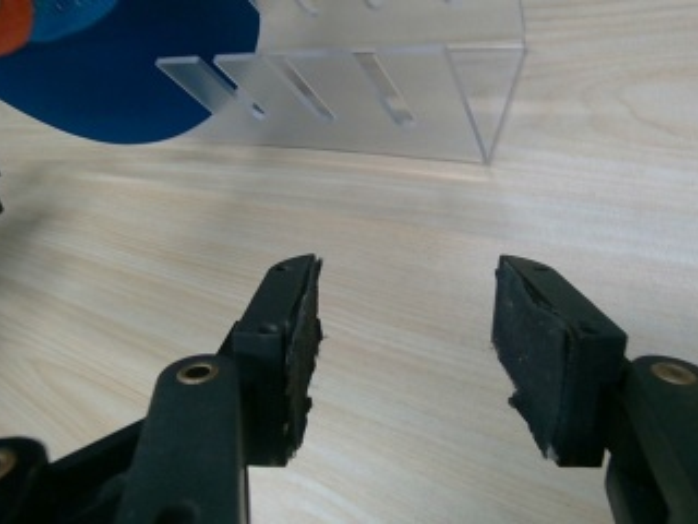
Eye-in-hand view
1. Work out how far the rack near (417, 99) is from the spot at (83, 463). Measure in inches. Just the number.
5.8
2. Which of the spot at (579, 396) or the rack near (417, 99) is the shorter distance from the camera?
spot at (579, 396)
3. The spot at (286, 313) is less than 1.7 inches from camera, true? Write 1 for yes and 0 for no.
0
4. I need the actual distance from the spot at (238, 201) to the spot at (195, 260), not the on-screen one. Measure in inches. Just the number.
1.5
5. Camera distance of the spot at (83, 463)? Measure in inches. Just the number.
2.6
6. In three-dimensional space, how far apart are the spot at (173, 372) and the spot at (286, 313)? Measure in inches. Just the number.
0.8
